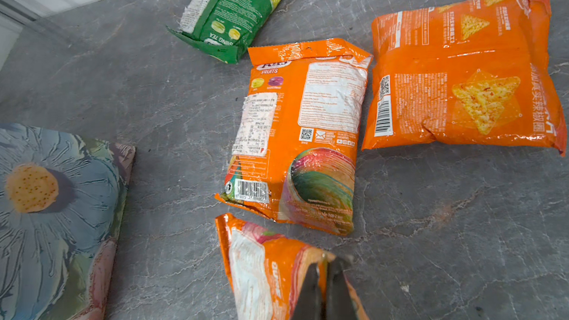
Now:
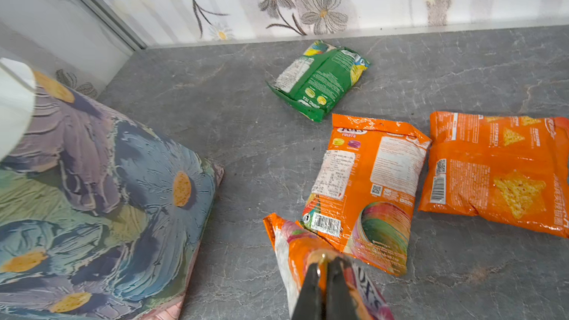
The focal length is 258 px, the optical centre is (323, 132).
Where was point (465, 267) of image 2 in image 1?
[426, 208]
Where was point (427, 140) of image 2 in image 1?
[366, 57]
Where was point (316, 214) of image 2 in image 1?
[238, 181]
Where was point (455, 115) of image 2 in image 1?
[399, 15]
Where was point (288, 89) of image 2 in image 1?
[190, 28]
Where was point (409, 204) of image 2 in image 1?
[349, 144]
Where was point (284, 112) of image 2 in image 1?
[199, 62]
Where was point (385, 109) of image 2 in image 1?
[318, 29]
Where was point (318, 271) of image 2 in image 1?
on the gripper
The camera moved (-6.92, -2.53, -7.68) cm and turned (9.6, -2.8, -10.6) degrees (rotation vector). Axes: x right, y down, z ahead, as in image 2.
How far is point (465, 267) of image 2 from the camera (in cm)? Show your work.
Same point in image 1: (426, 208)
Lens distortion: small, but non-square pixels can throw off triangulation
Depth by eye ≈ 26.2 cm
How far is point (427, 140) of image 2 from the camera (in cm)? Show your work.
Same point in image 1: (366, 57)
Lens distortion: small
Without the rotation = (366, 57) rotated by (-9.6, 2.8, 10.6) degrees = (386, 111)
Shift in x = 386 − 427 = -41 px
Pixels from centre = 386 − 323 = 63 px
Depth = (focal length × move right − pixels from centre × move ahead) ÷ shift = (258 × (-6.92) − 63 × (-7.68)) ÷ (-41) = (-1785.36 − (-483.84)) ÷ (-41) = -1301.52 ÷ (-41) = 31.7 cm
